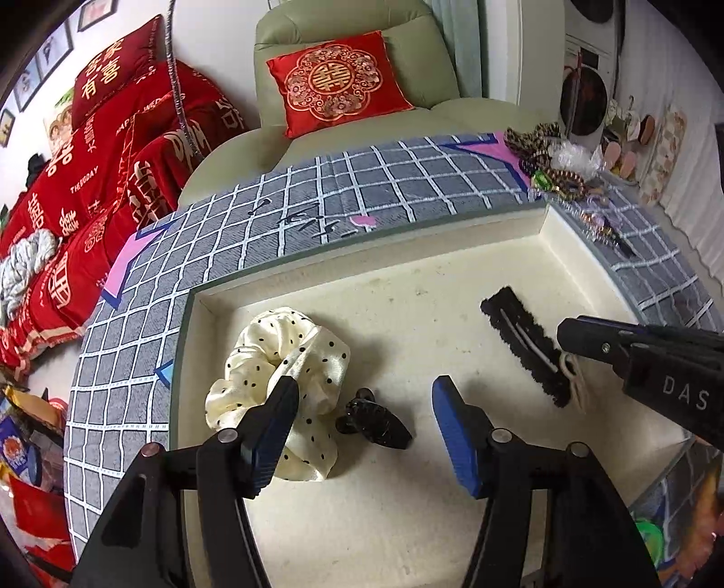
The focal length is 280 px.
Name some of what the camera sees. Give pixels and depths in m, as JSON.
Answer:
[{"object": "cream tray", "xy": [407, 253], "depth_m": 0.195}, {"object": "black snap clip", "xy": [525, 344], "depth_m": 0.144}, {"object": "polka-dot scrunchie", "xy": [290, 353], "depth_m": 0.125}, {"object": "bench", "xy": [317, 195], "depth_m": 0.279}]

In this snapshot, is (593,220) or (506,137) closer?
(593,220)

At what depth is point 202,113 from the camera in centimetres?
81.0

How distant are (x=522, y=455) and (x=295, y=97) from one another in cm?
98.0

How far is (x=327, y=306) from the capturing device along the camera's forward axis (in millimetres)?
188

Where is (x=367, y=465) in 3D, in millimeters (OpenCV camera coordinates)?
(1, 80, 127)

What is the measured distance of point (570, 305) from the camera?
0.16 meters

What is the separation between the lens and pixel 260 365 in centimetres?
13.0

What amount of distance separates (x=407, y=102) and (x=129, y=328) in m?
0.93

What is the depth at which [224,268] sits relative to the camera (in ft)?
0.77

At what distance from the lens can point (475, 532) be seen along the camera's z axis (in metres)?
0.10

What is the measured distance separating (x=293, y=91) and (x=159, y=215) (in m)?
0.57

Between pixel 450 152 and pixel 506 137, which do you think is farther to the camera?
pixel 450 152

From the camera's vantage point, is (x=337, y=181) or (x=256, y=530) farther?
(x=337, y=181)

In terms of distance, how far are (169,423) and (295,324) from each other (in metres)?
0.10

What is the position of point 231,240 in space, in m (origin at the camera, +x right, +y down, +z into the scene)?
(-0.137, -0.071, 0.258)

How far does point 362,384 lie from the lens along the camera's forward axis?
0.15 meters

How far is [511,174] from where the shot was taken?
26.6 cm
